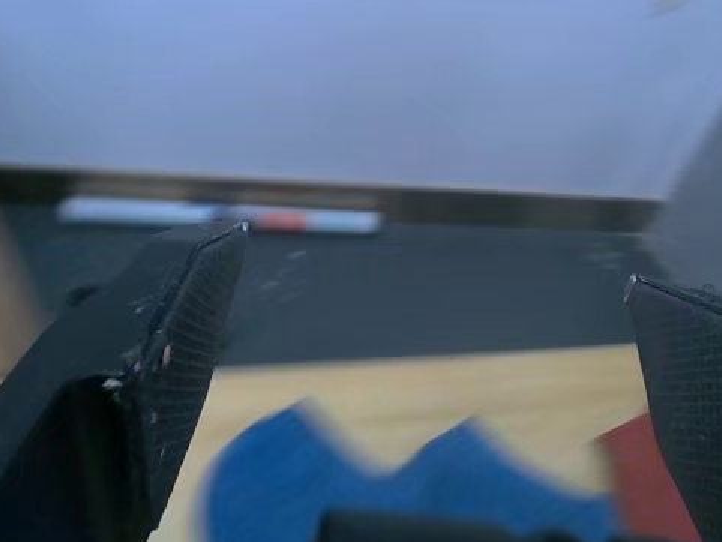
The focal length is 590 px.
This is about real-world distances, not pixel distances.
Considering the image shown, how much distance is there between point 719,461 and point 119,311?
0.077 metres

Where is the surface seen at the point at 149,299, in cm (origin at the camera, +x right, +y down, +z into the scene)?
(-2.4, 0.3, 7.0)

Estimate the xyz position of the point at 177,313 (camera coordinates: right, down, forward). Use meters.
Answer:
(-0.021, 0.005, 0.070)

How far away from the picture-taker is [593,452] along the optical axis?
285mm

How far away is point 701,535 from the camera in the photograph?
3.06 inches

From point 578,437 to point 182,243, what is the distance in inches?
10.29

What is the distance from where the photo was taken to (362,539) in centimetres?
5.2

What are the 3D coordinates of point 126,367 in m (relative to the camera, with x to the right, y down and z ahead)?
(-0.023, 0.010, 0.062)

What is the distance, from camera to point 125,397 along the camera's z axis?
6.3cm

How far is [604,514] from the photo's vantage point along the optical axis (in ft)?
0.857

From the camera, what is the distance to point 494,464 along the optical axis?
0.281 meters

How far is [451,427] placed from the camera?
0.302 meters

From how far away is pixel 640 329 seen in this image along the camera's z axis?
0.101 metres

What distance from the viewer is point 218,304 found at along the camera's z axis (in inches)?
3.50
